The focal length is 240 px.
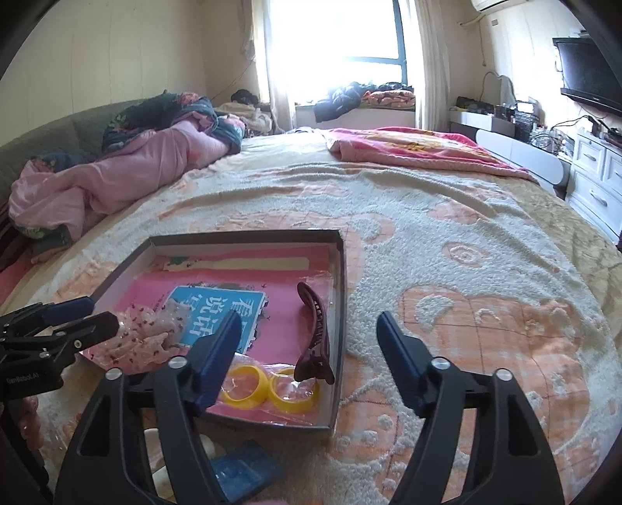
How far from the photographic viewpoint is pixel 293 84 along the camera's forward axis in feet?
7.677

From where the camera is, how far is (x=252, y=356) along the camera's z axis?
0.614ft

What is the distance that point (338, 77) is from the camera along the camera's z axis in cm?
242.4

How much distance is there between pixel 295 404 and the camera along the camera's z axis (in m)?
0.136

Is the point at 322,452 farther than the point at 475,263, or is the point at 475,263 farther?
the point at 475,263

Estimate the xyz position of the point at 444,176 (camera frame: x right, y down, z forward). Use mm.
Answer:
(371, -214, 551)

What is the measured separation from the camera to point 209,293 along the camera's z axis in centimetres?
25.5

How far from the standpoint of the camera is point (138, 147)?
2.109ft

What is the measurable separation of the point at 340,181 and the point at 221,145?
0.759m

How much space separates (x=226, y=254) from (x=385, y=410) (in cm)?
26.9

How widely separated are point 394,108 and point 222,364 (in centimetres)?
290.5

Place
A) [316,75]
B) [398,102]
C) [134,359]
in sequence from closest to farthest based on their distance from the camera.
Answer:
[134,359], [398,102], [316,75]

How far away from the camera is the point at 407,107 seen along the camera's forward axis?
2170mm

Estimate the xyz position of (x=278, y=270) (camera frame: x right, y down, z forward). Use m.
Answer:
(-0.037, 0.019, 0.287)

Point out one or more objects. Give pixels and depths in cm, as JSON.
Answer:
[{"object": "dark red hair clip", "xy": [317, 335], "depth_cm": 16.2}]

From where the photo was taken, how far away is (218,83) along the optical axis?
2180mm

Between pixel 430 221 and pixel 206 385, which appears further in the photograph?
pixel 430 221

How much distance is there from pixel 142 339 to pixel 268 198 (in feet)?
1.252
